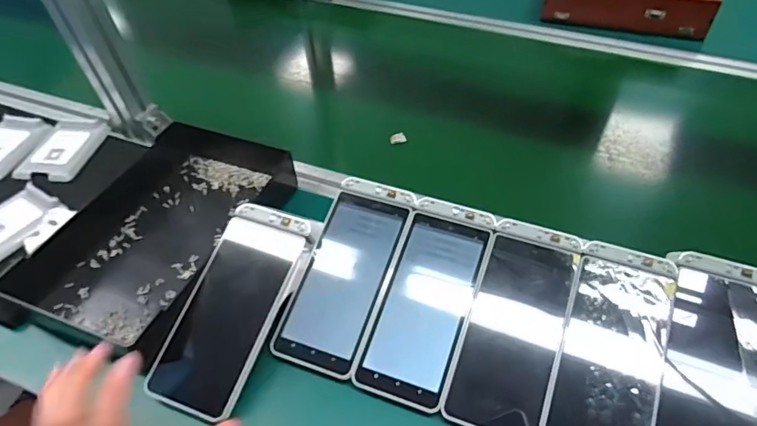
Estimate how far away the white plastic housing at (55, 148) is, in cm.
60.8
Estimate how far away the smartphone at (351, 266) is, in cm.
45.2
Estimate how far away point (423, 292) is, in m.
0.43
